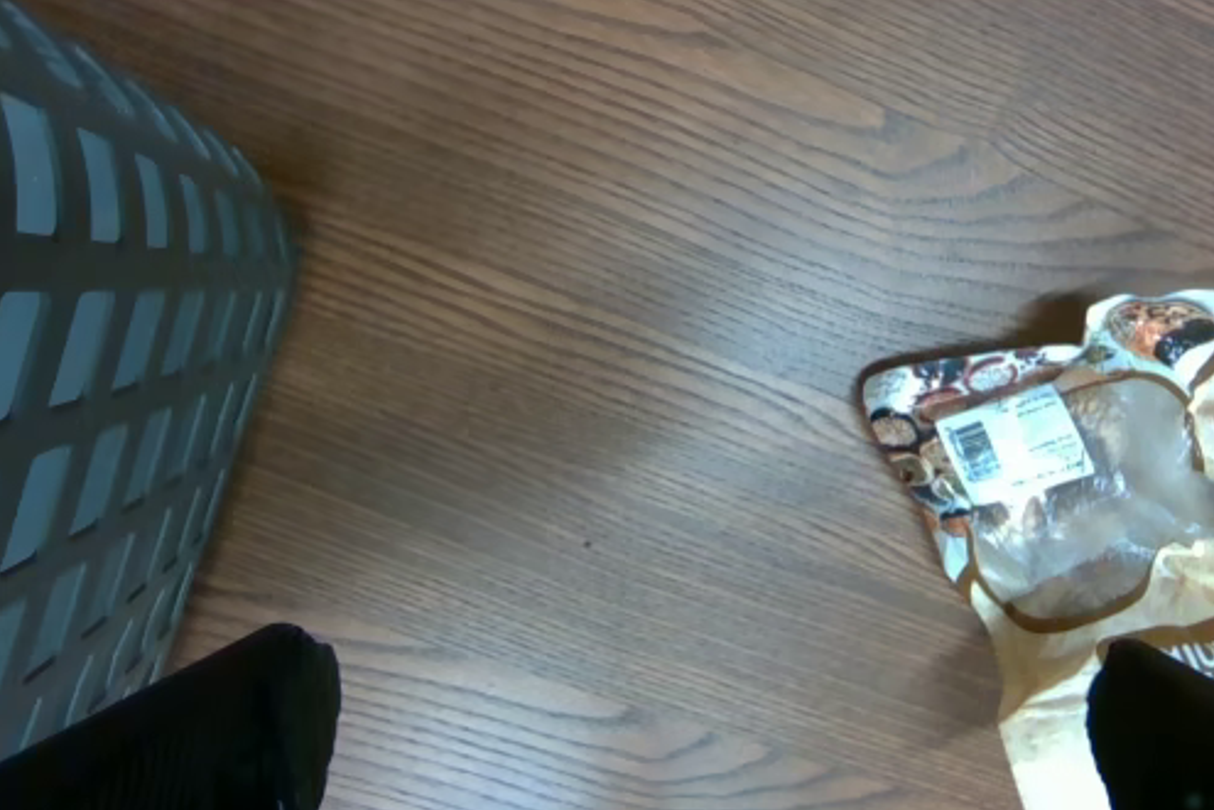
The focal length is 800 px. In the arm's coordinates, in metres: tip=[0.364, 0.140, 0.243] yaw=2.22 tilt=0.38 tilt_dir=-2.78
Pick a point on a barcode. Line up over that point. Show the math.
Barcode: at (974, 447)
Where the gripper would land: (640, 414)
Gap right in the picture ~ 0.133 m
Gap up in the picture ~ -0.008 m
Picture right, in the arm's axes = (cos(yaw), sin(yaw)) = (cos(2.22), sin(2.22)) = (-0.605, 0.797)
Picture up, in the arm's axes = (-sin(yaw), cos(yaw)) = (-0.797, -0.605)
Move = gap right * picture right + gap up * picture up = 0.133 * (-0.605, 0.797) + (-0.008) * (-0.797, -0.605) = (-0.074, 0.111) m
Target = tip + move = (0.364, 0.140) + (-0.074, 0.111) = (0.290, 0.251) m
Distance to move = sqrt((-0.074)**2 + 0.111**2) = 0.133 m
Lined up to begin with (within 0.02 m)? 0.133 >= 0.02, so no
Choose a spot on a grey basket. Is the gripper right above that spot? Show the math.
Grey basket: at (106, 254)
Where the gripper would land: (640, 414)
Gap right in the picture ~ -0.120 m
Gap up in the picture ~ 0.055 m
Picture right, in the arm's axes = (cos(yaw), sin(yaw)) = (cos(2.22), sin(2.22)) = (-0.605, 0.797)
Picture up, in the arm's axes = (-sin(yaw), cos(yaw)) = (-0.797, -0.605)
Move = gap right * picture right + gap up * picture up = -0.120 * (-0.605, 0.797) + 0.055 * (-0.797, -0.605) = (0.029, -0.129) m
Target = tip + move = (0.364, 0.140) + (0.029, -0.129) = (0.393, 0.011) m
Distance to move = sqrt(0.029**2 + (-0.129)**2) = 0.132 m
Lined up (within 0.02 m)? 0.132 >= 0.02, so no
